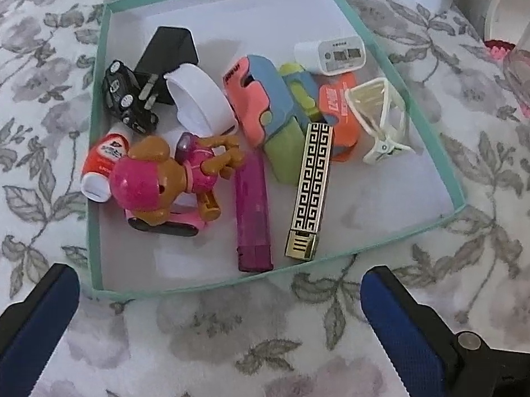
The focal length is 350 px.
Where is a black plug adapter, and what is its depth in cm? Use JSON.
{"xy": [167, 56], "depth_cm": 24.9}
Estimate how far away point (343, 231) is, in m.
0.205
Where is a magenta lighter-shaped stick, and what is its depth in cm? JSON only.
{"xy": [254, 219], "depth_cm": 20.7}
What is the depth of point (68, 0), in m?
0.402
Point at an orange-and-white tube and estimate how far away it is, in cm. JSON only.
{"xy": [102, 166], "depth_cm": 20.0}
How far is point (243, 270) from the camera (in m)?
0.196
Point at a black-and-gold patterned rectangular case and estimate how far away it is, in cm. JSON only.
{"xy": [309, 186], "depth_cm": 19.0}
